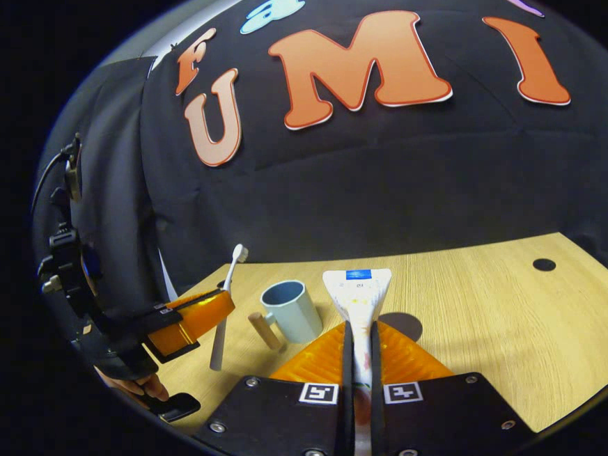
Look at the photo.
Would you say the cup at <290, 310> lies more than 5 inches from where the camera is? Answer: yes
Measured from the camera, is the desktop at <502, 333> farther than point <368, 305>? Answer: yes
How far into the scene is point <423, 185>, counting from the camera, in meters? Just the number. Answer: 0.385
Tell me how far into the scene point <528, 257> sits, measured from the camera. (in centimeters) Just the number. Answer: 25.8
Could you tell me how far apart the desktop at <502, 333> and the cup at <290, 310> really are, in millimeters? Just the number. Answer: 287
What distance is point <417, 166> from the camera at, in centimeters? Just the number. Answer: 37.2
